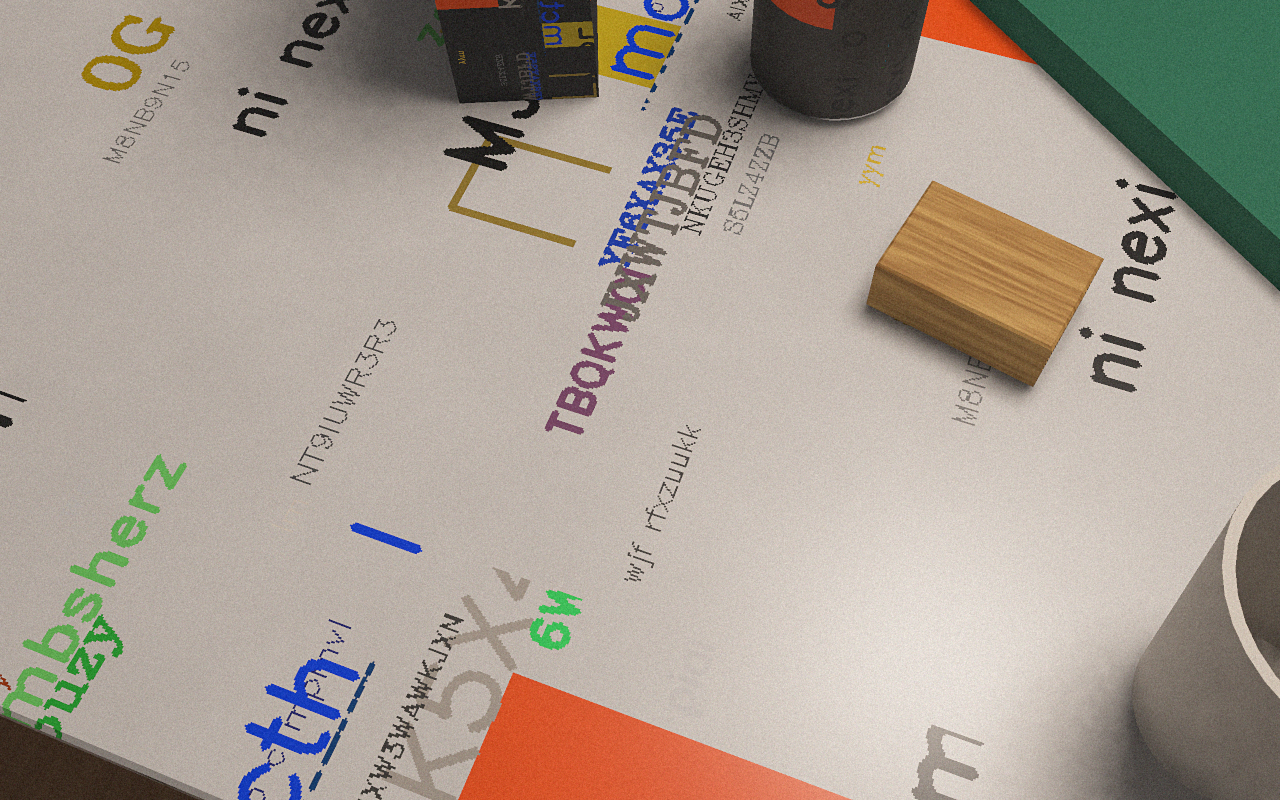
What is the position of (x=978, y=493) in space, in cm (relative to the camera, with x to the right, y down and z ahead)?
(11.3, 3.1, 40.1)

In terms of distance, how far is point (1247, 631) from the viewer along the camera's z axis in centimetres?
27.3

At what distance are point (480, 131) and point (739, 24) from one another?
0.120 m

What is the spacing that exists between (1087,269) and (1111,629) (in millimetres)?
122

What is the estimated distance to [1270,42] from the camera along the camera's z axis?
1.598 feet

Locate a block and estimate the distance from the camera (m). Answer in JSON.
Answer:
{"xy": [982, 281], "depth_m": 0.409}

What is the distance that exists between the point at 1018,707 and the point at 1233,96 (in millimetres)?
268

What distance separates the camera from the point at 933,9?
50.6cm

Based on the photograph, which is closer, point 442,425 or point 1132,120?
point 442,425

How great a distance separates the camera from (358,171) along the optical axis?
0.475 m

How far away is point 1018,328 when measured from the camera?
1.313 feet

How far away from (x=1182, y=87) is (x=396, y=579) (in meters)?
0.358

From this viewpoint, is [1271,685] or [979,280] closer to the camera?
[1271,685]

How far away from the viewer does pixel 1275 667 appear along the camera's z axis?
36.7 centimetres

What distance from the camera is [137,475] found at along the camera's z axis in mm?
414

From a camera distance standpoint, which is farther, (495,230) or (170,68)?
(170,68)

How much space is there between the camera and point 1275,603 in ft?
1.166

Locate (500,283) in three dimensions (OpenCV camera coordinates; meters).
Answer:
(-0.052, -0.043, 0.447)
